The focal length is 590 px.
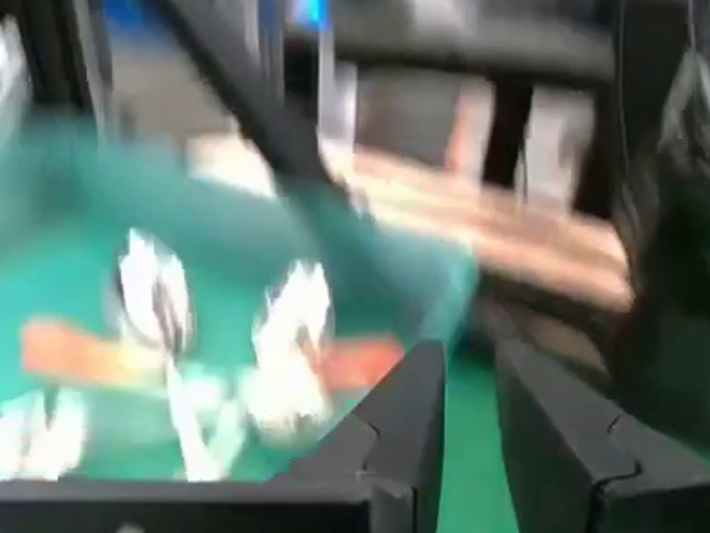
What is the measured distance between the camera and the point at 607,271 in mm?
352

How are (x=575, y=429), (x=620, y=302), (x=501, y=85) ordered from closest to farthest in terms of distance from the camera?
(x=575, y=429) → (x=620, y=302) → (x=501, y=85)

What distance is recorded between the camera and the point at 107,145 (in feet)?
1.071

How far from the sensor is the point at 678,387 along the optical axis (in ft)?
0.777

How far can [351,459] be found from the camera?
0.062 metres

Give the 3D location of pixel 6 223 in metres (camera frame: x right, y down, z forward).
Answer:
(-0.186, -0.023, 0.332)

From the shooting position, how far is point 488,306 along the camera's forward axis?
1.021ft

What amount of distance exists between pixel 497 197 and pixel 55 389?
11.66 inches

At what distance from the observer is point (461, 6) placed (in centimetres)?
66.0

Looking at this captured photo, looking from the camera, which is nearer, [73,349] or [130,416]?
[130,416]

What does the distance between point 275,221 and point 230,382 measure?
0.081 meters

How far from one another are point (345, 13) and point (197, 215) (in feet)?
1.187

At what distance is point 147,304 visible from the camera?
0.291m

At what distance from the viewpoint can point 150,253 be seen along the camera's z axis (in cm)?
31.9

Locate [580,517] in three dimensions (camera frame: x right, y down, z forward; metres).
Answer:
(0.026, 0.029, 0.065)

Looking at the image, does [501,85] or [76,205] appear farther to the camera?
[501,85]

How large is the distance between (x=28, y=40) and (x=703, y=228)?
0.339 m

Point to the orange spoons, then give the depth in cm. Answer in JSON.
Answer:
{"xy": [91, 355], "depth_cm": 27.9}
